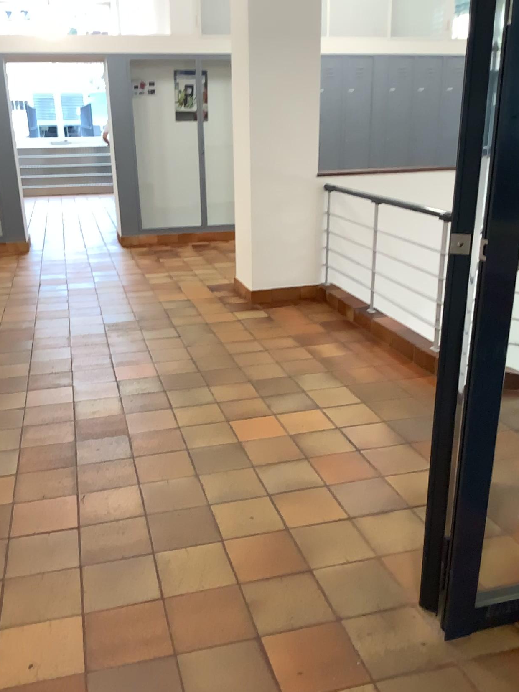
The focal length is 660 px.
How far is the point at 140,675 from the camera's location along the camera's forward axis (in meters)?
1.83

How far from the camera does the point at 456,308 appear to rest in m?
1.77

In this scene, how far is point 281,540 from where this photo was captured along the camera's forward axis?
2431 millimetres

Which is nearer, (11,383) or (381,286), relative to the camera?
(11,383)

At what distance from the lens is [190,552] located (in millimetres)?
2369

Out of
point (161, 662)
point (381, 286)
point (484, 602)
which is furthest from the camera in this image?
point (381, 286)

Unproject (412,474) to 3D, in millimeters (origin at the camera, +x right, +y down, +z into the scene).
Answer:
(665, 559, 2884)

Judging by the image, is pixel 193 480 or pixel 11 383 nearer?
pixel 193 480

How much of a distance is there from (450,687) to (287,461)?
134 centimetres

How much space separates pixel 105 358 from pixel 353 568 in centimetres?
256

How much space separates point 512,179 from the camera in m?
1.54

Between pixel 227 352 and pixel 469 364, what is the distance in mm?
2785

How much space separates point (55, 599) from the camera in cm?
213

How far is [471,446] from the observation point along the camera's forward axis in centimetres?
180

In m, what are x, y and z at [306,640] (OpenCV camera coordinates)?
(0.14, 0.87, 1.95)

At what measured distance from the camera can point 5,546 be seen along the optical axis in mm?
2409

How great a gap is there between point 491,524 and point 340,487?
604 mm

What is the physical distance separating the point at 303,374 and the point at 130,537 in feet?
5.96

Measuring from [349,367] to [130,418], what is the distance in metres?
1.42

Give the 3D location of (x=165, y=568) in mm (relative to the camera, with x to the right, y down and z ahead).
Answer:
(-328, 773, 2283)

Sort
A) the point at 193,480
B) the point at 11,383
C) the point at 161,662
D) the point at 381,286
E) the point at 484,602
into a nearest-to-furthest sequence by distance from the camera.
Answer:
1. the point at 161,662
2. the point at 484,602
3. the point at 193,480
4. the point at 11,383
5. the point at 381,286

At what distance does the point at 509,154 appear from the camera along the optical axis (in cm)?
153
